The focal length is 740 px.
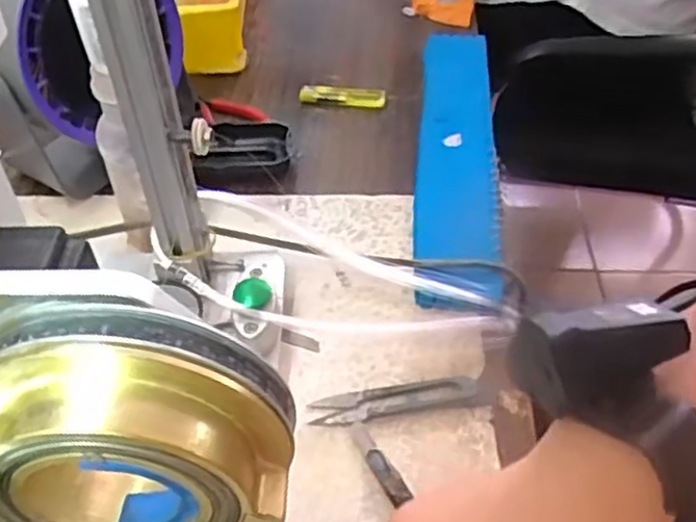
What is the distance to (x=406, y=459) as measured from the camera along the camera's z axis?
430 millimetres

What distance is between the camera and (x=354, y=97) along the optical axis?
668mm

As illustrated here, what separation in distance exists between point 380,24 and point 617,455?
0.575 metres

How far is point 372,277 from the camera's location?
519 millimetres

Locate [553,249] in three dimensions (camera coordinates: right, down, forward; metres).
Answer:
(0.411, -0.024, 1.470)

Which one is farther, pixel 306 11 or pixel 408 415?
pixel 306 11

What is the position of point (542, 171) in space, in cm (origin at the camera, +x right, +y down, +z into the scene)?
(26.8, -12.4, 101.5)

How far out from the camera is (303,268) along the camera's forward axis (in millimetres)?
533

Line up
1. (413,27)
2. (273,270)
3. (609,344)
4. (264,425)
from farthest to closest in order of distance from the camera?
(413,27) > (273,270) > (609,344) > (264,425)

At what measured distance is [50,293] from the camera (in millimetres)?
245

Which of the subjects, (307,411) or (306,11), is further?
(306,11)

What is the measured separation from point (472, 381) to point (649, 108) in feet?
1.929

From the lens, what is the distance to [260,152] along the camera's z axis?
615 millimetres

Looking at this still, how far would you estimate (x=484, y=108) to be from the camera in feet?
2.092

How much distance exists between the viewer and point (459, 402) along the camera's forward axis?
45.4 centimetres

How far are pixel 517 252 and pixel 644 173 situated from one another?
41.3 centimetres

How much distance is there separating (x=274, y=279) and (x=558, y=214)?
3.890ft

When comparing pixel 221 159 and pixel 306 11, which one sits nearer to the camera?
pixel 221 159

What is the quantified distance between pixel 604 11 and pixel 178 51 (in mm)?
585

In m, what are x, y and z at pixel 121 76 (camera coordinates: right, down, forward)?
(-0.115, -0.094, 0.374)

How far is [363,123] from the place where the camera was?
66.0 cm

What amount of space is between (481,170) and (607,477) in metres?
0.328

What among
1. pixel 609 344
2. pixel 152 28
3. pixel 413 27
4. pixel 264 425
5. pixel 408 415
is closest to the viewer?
pixel 264 425
